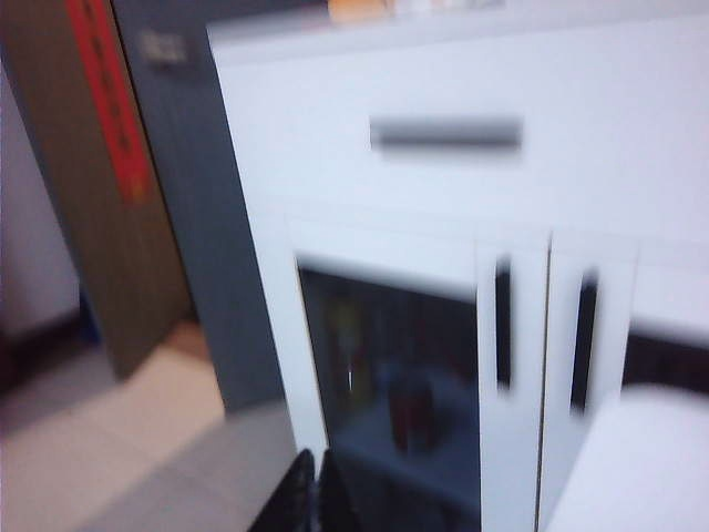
Question: Which object, pixel 678,109 or pixel 456,379, has more distance to the camera?
Answer: Pixel 456,379.

Question: Distance of pixel 567,159 relative to pixel 203,478? No need to be exact.
Answer: 1399 millimetres.

Question: Which is closer to the camera if you compare pixel 191,114 and pixel 567,159?
Answer: Pixel 567,159.

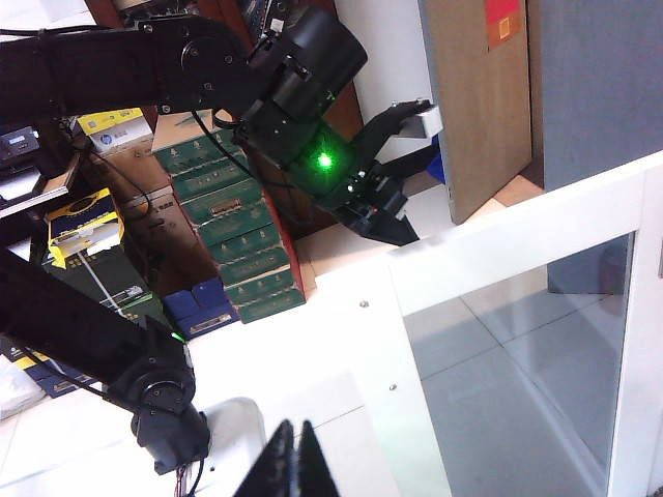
Question: Which object, pixel 565,119 or pixel 11,173, has more distance to the camera?
Answer: Pixel 11,173.

Question: Distance of pixel 78,114 relative to pixel 123,258? No need to be exact.
Answer: 1302 millimetres.

Question: Which is closer to the camera if you compare pixel 4,444 and pixel 176,393?
Answer: Pixel 176,393.

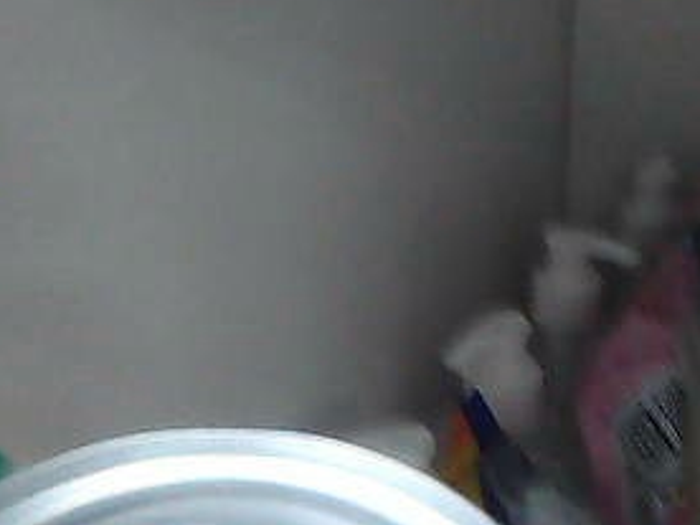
Question: Which object, pixel 508,282 or pixel 209,460, has more distance to the camera?
Answer: Pixel 508,282.

Question: Distance of pixel 188,82 relative to pixel 508,282? No need to be exact.
Answer: 310 millimetres.

Question: Which is closer to the camera if you compare pixel 338,503 and pixel 188,82?
Answer: Pixel 338,503.

